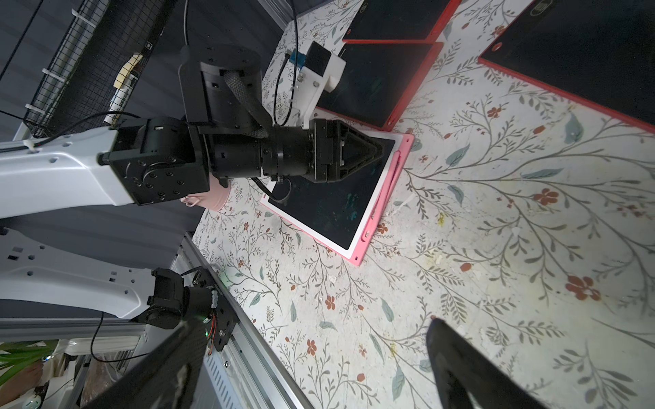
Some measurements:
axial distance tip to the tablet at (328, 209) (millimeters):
268
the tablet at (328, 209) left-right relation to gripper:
right
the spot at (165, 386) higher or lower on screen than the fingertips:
lower
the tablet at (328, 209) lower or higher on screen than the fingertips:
higher
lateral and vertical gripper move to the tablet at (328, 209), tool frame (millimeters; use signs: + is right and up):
[16, -92]
